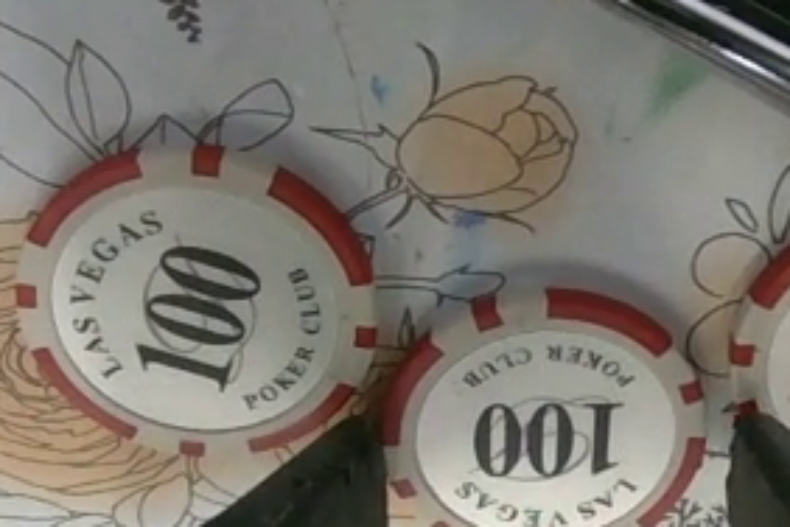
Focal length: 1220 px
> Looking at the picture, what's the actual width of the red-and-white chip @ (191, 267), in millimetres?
39 mm
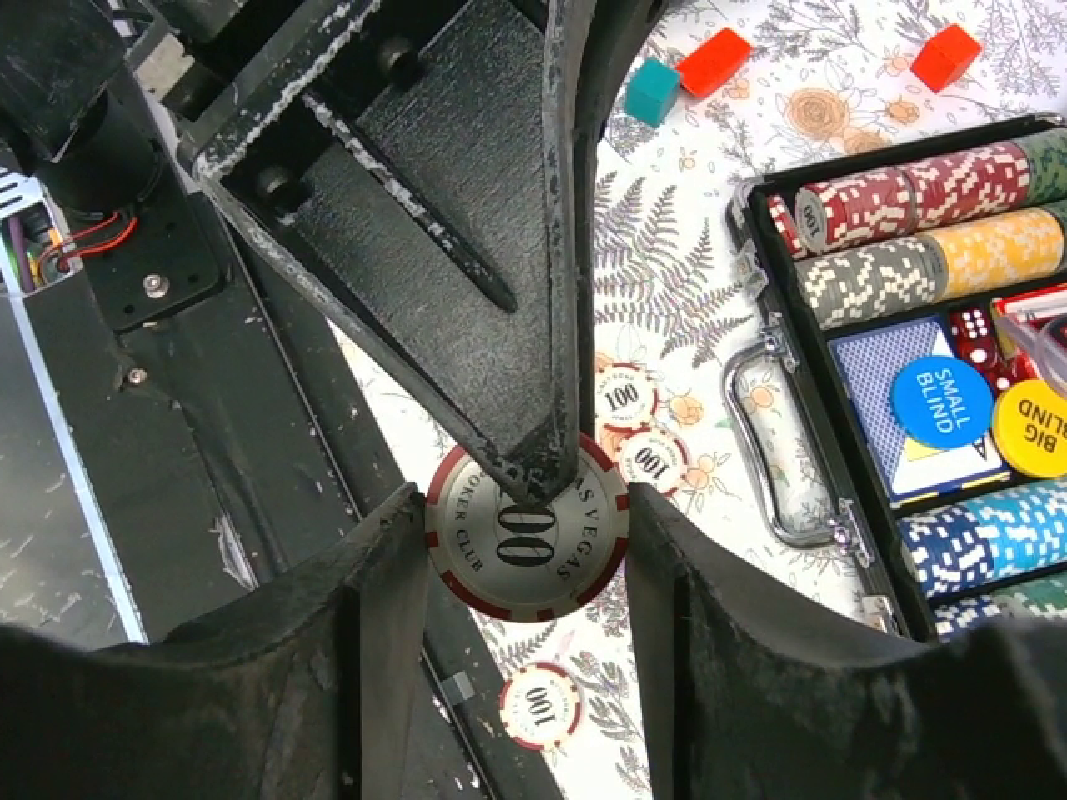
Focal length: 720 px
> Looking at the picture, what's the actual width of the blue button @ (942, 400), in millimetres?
50 mm
